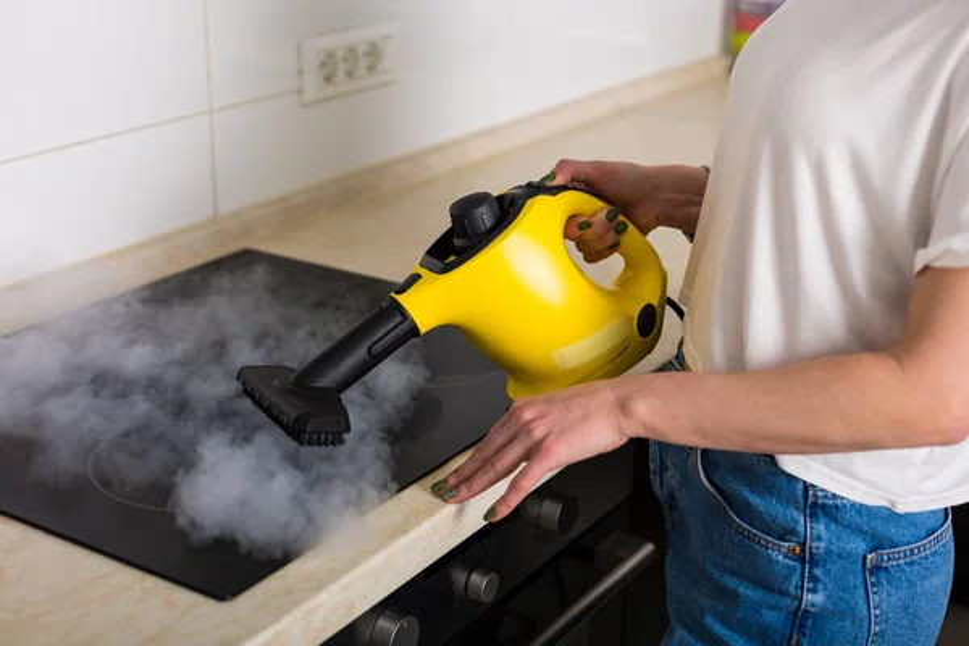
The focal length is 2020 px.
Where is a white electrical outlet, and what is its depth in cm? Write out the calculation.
Location: (346, 62)
Endpoints: (301, 79), (396, 34)
Size in the image = sqrt((396 - 301)^2 + (79 - 34)^2) = 105 px
Real size ≈ 13.4 cm
Depth = focal length * real size / size in the image = 2020 * 13.4 / 105 = 257.8 cm
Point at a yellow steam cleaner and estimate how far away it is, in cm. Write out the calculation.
Location: (490, 309)
Endpoints: (247, 393), (654, 254)
Size in the image = sqrt((654 - 247)^2 + (393 - 254)^2) = 430 px
Real size ≈ 40.1 cm
Depth = focal length * real size / size in the image = 2020 * 40.1 / 430 = 188.4 cm
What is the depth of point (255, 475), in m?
1.82
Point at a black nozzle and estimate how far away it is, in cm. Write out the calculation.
Location: (327, 378)
Endpoints: (270, 419), (409, 317)
Size in the image = sqrt((409 - 270)^2 + (419 - 317)^2) = 172 px
Real size ≈ 15.7 cm
Depth = focal length * real size / size in the image = 2020 * 15.7 / 172 = 184.4 cm
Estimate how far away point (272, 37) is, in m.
2.44
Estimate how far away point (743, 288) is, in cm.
183.5
